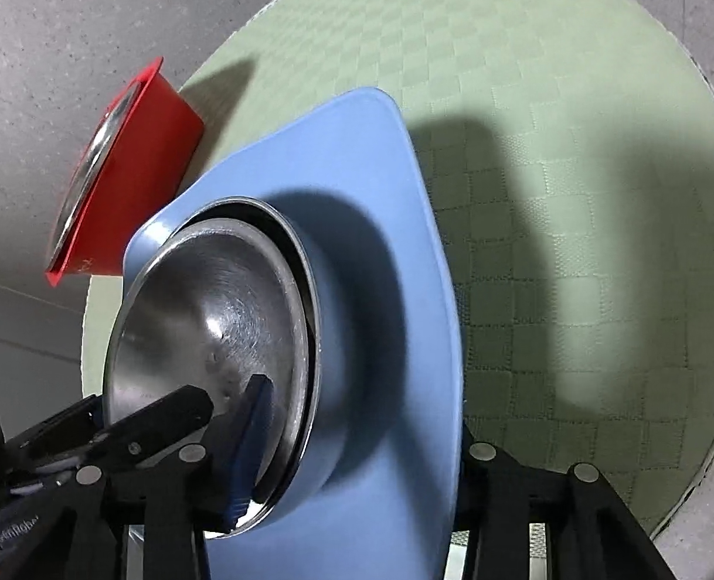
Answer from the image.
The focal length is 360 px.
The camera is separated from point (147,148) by 23.3 cm.
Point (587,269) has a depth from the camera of 10.5 cm.
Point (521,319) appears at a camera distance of 11.4 cm.
